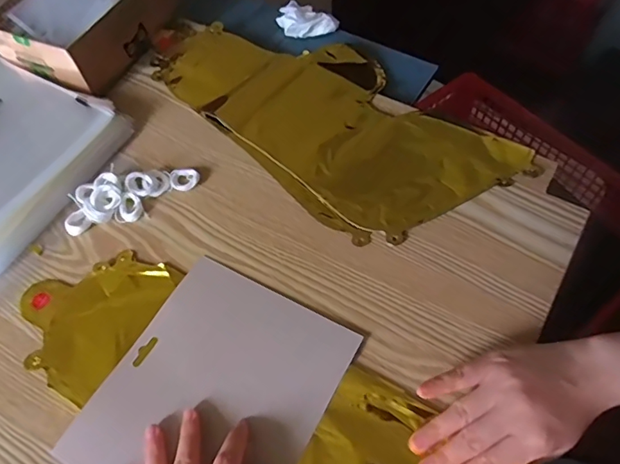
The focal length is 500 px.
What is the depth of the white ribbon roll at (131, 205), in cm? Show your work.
Endpoints: (128, 191), (128, 222)
True span ≈ 3.0 cm
Span in the image = 222 − 191 = 31 px
Distance from the camera = focal length × true span / span in the image = 500 × 3.0 / 31 = 48.4 cm
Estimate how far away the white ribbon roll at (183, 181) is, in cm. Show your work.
Endpoints: (170, 178), (200, 178)
True span ≈ 3.0 cm
Span in the image = 200 − 170 = 30 px
Distance from the camera = focal length × true span / span in the image = 500 × 3.0 / 30 = 50.0 cm
